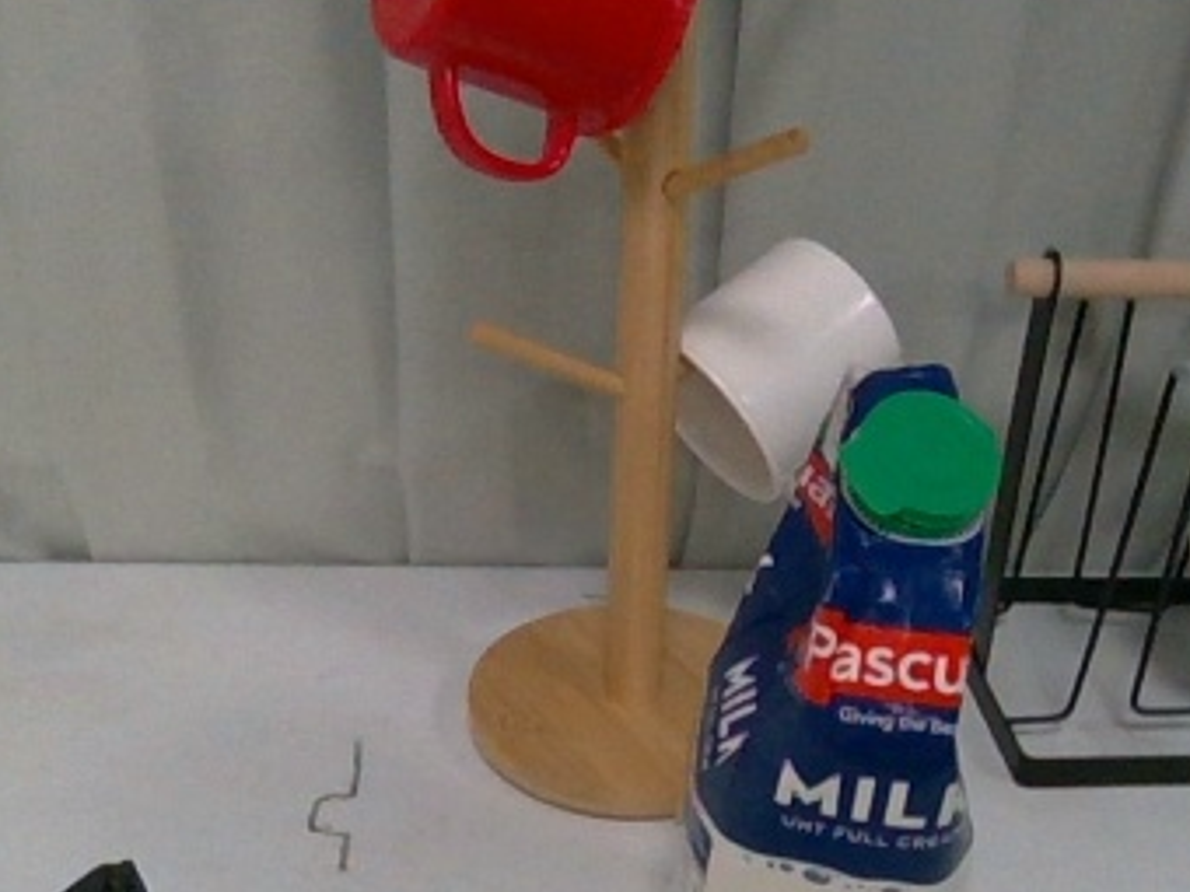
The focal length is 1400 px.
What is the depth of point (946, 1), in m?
0.481
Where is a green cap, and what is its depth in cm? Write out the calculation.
Position in the image: (925, 459)
Edge pixels: (858, 424), (981, 505)
Size in pixels = sqrt((981 - 858)^2 + (505 - 424)^2) = 147 px
Physical size ≈ 3.0 cm
Depth = focal length * physical size / size in pixels = 1400 * 3.0 / 147 = 28.6 cm
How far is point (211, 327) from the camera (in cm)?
55.3
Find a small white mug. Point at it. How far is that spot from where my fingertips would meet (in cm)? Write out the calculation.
Where the fingertips would meet: at (692, 879), depth ≈ 10.2 cm
Small white mug: at (792, 327), depth ≈ 46.9 cm
Forward = object depth - fingertip depth = 46.9 - 10.2 = 36.7 cm
Right of the fingertips ≈ 6.6 cm
Down from the fingertips ≈ -10.8 cm
Distance = sqrt(forward^2 + right^2 + down^2) = sqrt(36.7^2 + 6.6^2 + (-10.8)^2) = 38.8 cm
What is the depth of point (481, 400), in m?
0.570
